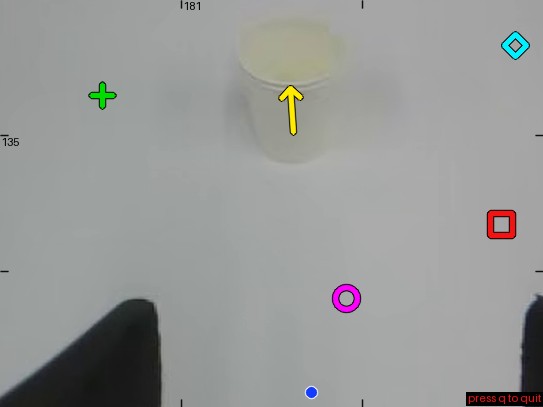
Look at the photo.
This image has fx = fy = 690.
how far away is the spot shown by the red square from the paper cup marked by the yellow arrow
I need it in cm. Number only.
17
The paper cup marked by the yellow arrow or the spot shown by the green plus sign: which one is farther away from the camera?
spot shown by the green plus sign
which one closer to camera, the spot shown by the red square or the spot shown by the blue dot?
spot shown by the blue dot
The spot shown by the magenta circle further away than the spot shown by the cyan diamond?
No
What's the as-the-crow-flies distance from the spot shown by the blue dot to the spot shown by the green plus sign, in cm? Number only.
29
